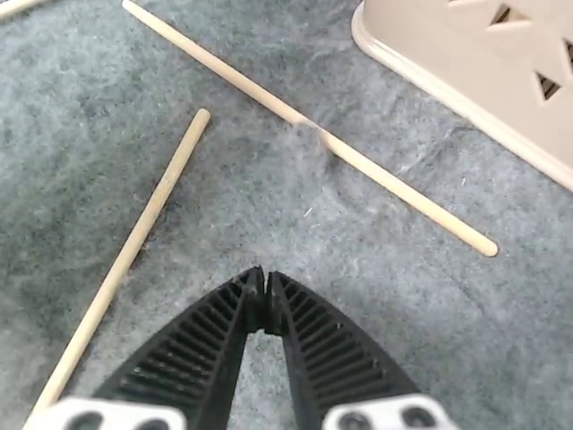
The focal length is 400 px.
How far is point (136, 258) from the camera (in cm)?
15.8
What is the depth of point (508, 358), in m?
0.145
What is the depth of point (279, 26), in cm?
18.6
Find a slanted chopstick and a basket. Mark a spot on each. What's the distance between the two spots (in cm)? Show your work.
Slanted chopstick: pixel (126, 260), depth ≈ 15.6 cm
Basket: pixel (448, 67), depth ≈ 15.9 cm
Offset across the image ≈ 14.6 cm
Depth offset = 15.9 − 15.6 = 0.3 cm
Total distance = √(offset across the image² + depth offset²) = √(14.6² + 0.3²) = 14.6 cm
